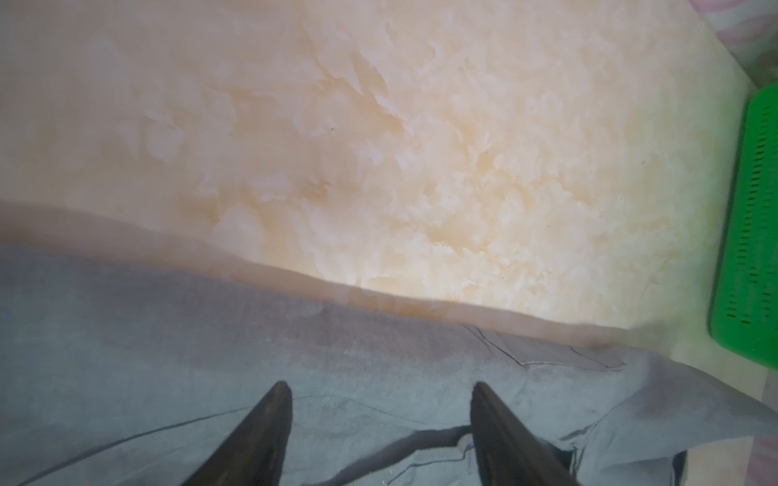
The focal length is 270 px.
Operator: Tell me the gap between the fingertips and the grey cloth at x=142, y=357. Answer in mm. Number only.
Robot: 98
